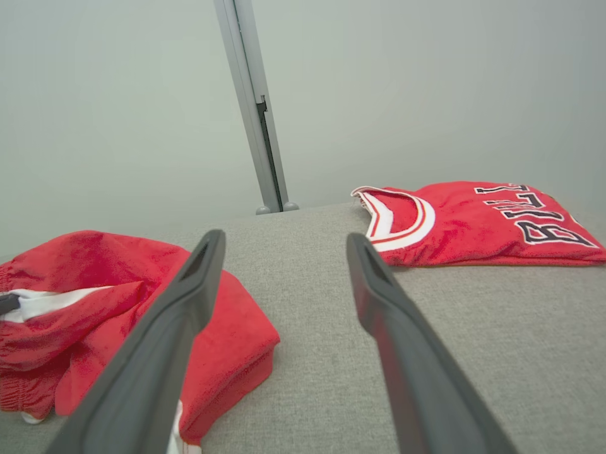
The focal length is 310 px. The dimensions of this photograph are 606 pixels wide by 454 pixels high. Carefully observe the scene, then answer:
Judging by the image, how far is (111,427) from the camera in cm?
4.9

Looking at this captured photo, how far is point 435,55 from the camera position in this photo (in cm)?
60.2

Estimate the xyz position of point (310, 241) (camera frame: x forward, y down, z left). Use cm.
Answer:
(38.1, 1.8, -0.8)

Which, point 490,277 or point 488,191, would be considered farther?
point 488,191

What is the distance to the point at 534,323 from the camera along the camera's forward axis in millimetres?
240

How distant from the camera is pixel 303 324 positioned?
0.874 ft

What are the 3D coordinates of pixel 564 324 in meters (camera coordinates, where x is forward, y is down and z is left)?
(0.236, 0.074, -0.199)

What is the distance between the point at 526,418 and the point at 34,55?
968 millimetres

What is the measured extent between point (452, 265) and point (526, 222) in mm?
86

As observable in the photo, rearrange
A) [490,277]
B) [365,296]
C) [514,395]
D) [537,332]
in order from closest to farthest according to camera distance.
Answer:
[365,296]
[514,395]
[537,332]
[490,277]

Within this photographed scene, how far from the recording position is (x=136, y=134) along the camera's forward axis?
2.273ft

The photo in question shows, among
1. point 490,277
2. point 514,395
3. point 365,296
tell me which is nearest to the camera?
point 365,296

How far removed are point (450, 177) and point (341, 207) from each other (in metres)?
0.39

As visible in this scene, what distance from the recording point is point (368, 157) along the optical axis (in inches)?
27.86

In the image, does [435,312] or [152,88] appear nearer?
[435,312]

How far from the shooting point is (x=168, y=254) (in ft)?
0.84

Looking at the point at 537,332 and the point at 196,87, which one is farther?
the point at 196,87

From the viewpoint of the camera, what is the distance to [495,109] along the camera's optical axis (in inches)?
25.51

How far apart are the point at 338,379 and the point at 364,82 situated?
585 mm

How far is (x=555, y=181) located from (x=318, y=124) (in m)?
0.57

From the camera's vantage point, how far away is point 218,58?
613mm

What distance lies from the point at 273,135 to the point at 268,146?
0.122 ft

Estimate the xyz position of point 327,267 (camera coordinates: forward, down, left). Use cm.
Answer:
(32.9, 4.2, -2.5)
